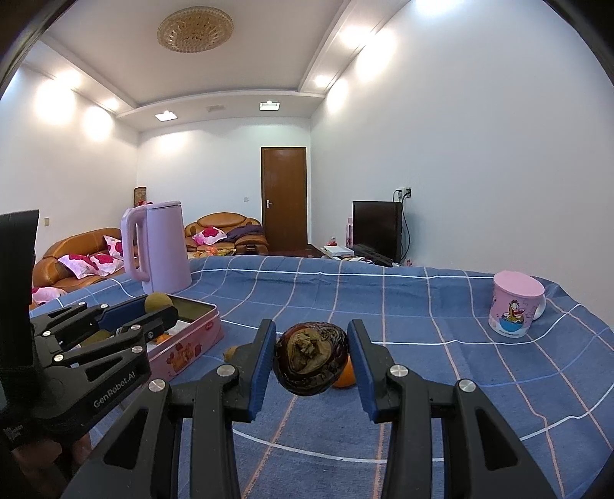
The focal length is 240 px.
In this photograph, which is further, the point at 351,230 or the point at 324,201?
the point at 324,201

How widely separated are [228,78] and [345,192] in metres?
2.419

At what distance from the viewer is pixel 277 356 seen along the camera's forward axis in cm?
10.7

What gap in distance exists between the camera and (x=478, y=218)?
99.8cm

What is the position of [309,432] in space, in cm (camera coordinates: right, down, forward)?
(0.0, 14.6, 16.7)

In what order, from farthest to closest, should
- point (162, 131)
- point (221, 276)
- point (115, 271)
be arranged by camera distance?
1. point (162, 131)
2. point (115, 271)
3. point (221, 276)

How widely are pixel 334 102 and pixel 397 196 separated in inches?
83.07

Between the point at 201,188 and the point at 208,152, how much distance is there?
2.356 ft

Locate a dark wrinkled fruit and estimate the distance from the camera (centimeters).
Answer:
(312,363), 10.1 centimeters

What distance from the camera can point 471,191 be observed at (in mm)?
1020

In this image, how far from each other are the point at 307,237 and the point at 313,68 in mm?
3067

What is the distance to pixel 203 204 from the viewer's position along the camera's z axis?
12.953 ft

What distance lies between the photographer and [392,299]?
41.0 cm

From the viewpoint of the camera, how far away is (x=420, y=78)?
113.9 cm

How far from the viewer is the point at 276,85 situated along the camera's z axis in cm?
284.1

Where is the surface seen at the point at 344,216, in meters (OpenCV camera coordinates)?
(0.432, -0.597, 2.876)

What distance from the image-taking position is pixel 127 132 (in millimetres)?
2843

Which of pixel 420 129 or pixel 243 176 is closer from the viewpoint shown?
pixel 420 129
